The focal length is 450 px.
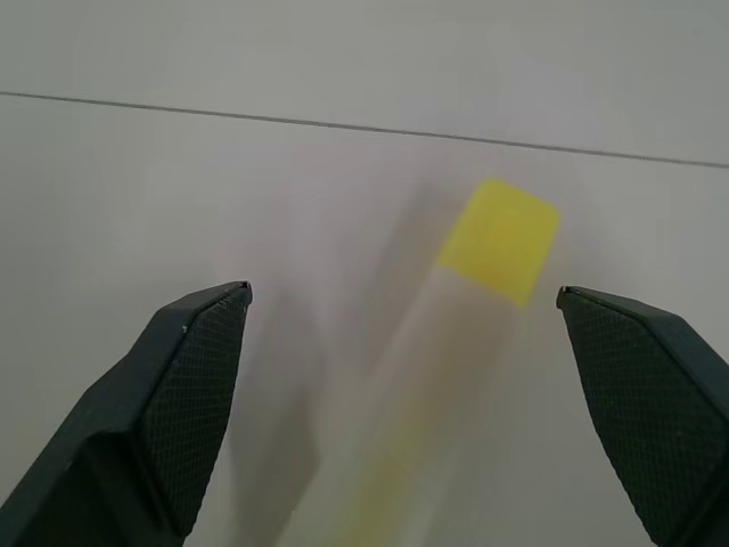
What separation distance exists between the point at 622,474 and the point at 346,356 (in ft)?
0.213

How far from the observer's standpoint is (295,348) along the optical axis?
11.8cm

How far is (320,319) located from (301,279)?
14 mm

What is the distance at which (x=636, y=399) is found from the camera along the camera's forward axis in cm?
7.2

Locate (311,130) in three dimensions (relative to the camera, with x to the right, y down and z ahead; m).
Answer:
(-0.018, -0.053, 0.166)

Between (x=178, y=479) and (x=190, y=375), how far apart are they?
15 millimetres

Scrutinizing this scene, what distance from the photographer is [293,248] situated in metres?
0.136

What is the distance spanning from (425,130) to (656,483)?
0.449 ft

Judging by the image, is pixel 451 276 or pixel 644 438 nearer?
pixel 644 438

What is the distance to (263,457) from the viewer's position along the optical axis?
10.3 centimetres

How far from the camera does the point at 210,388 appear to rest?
0.076 m

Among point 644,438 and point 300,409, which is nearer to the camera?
point 644,438

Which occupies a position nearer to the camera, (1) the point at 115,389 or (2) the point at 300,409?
(1) the point at 115,389

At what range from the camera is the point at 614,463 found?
3.10 inches

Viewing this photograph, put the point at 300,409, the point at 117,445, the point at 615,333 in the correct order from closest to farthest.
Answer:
the point at 117,445 < the point at 615,333 < the point at 300,409

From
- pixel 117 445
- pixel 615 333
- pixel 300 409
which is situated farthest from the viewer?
pixel 300 409

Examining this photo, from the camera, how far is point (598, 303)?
0.088 m

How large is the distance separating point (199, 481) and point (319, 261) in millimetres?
74

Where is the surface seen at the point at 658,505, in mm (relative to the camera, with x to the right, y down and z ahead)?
(44, 35, 67)

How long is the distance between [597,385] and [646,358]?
0.055 feet

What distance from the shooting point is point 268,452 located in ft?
0.340

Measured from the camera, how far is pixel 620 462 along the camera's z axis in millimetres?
77

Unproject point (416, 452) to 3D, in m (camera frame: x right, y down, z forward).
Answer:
(0.012, 0.041, 0.102)
